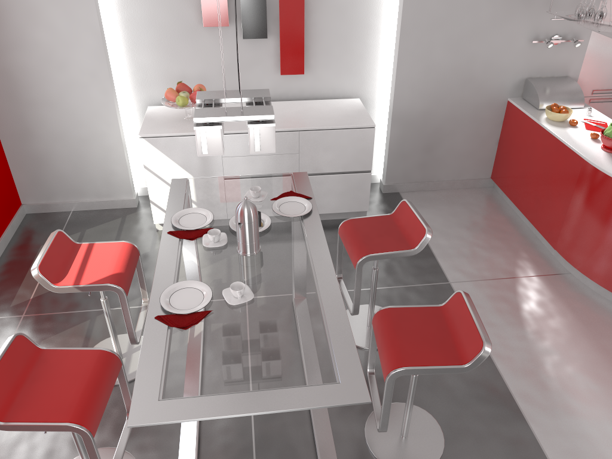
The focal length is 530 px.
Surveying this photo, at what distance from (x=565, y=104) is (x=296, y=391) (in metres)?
3.77

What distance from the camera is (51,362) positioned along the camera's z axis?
2255mm

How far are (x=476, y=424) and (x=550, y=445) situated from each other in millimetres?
373

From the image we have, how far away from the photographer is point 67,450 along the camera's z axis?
2.73 metres

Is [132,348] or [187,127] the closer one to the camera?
[132,348]

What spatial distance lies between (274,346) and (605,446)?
1.98 meters

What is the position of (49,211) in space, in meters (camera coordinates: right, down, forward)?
(-2.27, -0.16, 4.68)

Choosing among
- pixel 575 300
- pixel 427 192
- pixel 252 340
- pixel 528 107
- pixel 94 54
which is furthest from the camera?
pixel 427 192

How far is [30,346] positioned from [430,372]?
5.63 ft

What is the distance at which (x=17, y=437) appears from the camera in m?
2.79

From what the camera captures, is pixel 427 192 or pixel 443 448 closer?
pixel 443 448

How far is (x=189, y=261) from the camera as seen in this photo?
243 cm

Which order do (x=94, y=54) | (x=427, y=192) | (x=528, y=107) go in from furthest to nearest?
(x=427, y=192), (x=528, y=107), (x=94, y=54)

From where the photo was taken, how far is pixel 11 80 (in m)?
4.06

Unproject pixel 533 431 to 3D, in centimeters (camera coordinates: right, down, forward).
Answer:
(122, 108, 284)

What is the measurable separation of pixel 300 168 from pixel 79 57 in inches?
74.1

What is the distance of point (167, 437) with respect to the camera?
2801 millimetres

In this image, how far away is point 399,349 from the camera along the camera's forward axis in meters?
2.33

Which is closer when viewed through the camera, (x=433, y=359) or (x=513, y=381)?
(x=433, y=359)

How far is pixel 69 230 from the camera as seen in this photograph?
4.44 m

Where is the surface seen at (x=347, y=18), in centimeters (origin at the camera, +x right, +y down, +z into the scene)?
(34, -172, 432)

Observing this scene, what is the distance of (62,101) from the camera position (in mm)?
4192

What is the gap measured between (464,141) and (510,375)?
7.79 feet
